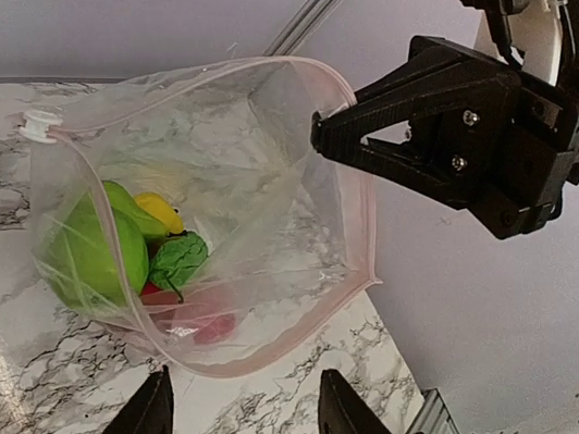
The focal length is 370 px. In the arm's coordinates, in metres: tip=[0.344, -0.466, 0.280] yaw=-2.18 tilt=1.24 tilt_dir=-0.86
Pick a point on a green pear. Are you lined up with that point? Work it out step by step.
Green pear: pixel (81, 256)
Going straight down, the gripper lands at: (67, 425)
Gap right in the image ≈ -0.036 m, after correcting for the viewing angle (in raw pixels, the point is right of the landing spot)
Gap up in the image ≈ 0.100 m
Image right, in the arm's axes = (cos(yaw), sin(yaw)) = (cos(-2.18), sin(-2.18)) = (-0.572, -0.820)
Image up, in the arm's axes = (-sin(yaw), cos(yaw)) = (0.820, -0.572)
Move = gap right × image right + gap up × image up = -0.036 × (-0.572, -0.820) + 0.100 × (0.820, -0.572) = (0.103, -0.028) m
New position = tip + move = (0.344, -0.466) + (0.103, -0.028) = (0.447, -0.494) m
Distance to move = √(0.103² + (-0.028)²) = 0.107 m
Lined up (within 0.02 m)? 0.107 ≥ 0.02, so no
